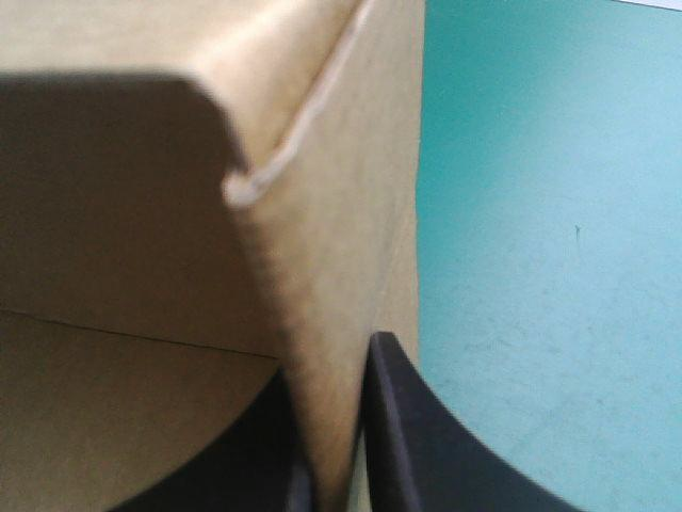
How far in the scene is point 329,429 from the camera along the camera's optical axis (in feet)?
0.271

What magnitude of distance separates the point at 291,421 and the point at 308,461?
0.40 inches

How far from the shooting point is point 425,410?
0.281 ft

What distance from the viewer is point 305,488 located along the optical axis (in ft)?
0.214

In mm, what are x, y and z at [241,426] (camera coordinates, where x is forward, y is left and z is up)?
(80, 15, -29)

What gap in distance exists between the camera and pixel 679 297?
0.244 meters

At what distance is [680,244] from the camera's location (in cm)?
26.0

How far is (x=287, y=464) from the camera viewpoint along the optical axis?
0.069 metres

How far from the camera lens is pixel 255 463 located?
7.0 cm

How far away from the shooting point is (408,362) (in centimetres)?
10.2

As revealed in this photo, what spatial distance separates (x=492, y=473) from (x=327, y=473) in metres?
0.027

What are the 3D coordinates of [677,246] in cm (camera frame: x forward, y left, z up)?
(26.0, -16.5, -0.8)

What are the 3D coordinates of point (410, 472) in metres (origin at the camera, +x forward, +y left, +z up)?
(0.068, -0.009, -0.031)

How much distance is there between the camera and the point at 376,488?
0.093 meters
